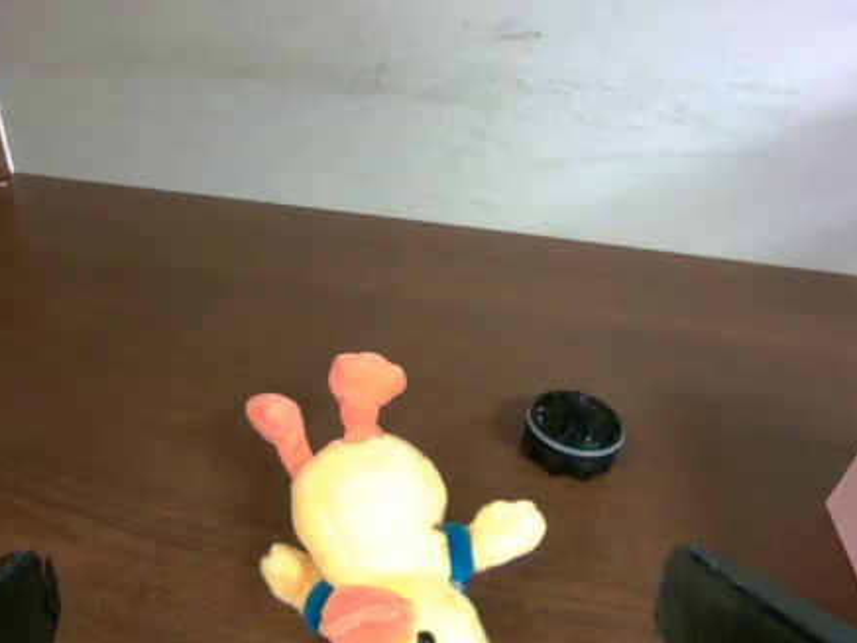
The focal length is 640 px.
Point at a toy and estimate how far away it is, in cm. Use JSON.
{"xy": [374, 588], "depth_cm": 22.9}
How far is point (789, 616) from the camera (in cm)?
6.9
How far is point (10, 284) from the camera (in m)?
0.50
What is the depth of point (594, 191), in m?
0.57
